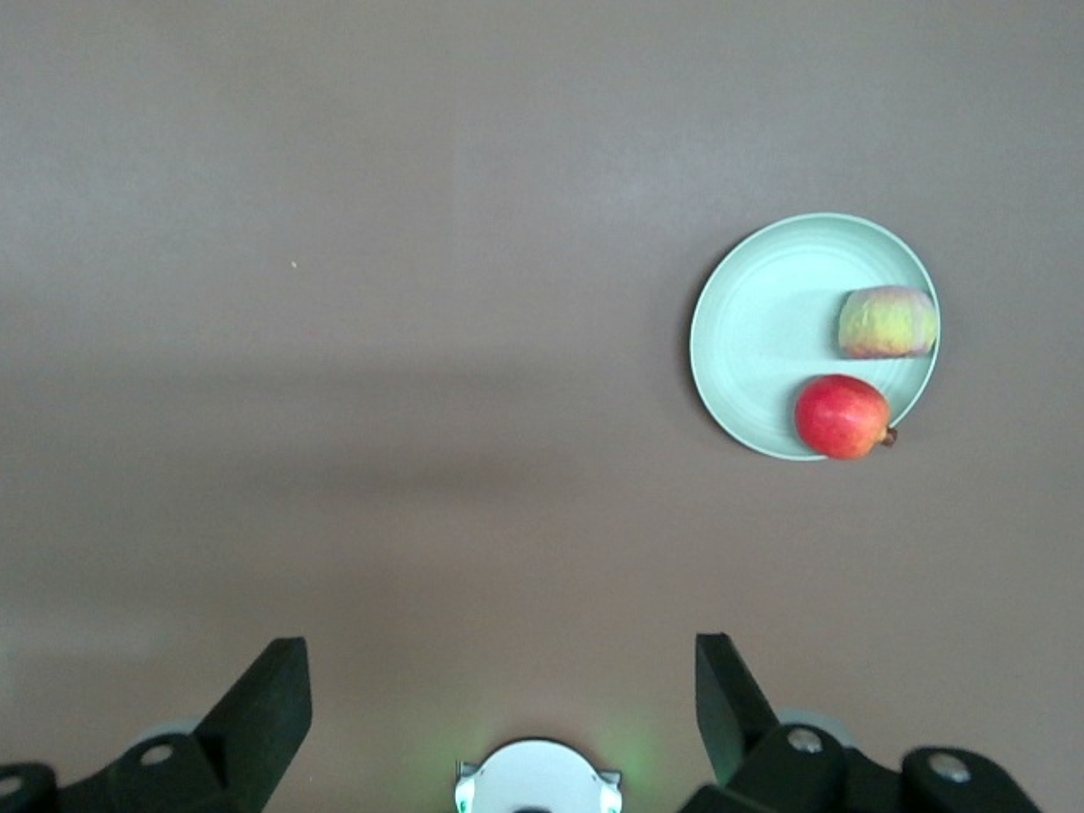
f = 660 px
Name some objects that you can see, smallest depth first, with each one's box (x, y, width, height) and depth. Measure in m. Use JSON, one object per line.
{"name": "red pomegranate", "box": [794, 374, 102, 85], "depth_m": 0.571}
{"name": "light green plate", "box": [691, 213, 249, 248], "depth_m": 0.613}

